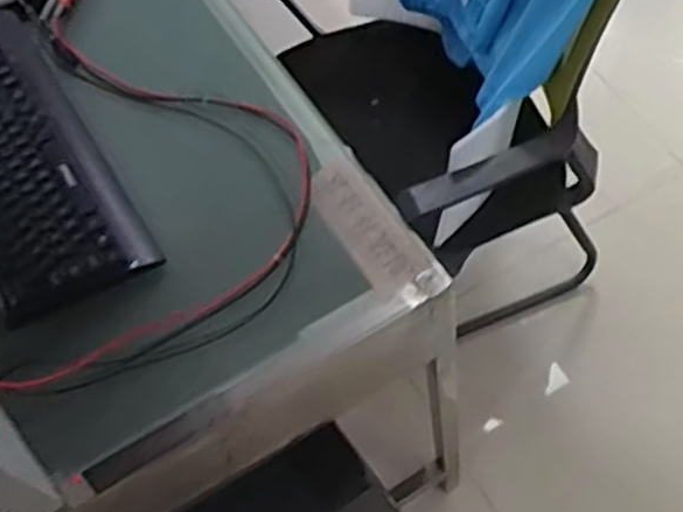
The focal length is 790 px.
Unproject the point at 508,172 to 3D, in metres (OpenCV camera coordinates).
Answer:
(0.225, -0.112, 1.048)

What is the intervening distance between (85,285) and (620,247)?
4.104 feet

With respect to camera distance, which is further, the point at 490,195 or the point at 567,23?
the point at 490,195

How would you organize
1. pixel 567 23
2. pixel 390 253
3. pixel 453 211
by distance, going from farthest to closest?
1. pixel 453 211
2. pixel 567 23
3. pixel 390 253

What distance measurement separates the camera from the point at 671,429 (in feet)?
5.731

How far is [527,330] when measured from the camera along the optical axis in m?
1.547

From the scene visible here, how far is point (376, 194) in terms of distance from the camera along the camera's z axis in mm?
876

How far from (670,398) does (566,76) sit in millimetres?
1034

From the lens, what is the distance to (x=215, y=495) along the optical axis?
895 mm

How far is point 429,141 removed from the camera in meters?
1.315

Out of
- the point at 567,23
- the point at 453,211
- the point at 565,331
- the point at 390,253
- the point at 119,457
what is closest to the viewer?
the point at 119,457

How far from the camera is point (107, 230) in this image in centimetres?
84.7

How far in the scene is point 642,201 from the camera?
1671 mm

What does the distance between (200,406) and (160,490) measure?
0.099 m

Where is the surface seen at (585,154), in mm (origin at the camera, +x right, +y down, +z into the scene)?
(381, -159, 1204)

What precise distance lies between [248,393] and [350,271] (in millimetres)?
160

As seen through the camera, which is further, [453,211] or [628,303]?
[628,303]

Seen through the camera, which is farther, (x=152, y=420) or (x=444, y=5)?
(x=444, y=5)

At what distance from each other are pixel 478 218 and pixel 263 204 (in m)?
0.432

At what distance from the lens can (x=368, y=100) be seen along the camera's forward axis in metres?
1.349

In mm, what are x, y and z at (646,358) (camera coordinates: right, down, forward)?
(714, 238, 1754)

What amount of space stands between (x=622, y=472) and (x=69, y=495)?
1.419 metres

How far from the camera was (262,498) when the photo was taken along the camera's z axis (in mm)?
909
